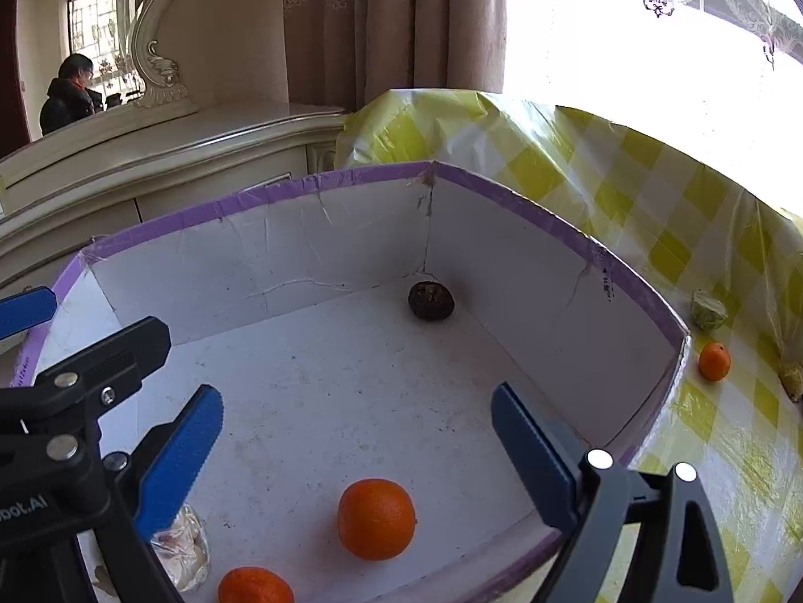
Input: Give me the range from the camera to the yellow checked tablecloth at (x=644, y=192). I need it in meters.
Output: 0.349 m.
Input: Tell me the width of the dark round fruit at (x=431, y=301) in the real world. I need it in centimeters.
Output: 4.1 cm wide.
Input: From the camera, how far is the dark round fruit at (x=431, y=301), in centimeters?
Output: Estimated at 29.5 cm.
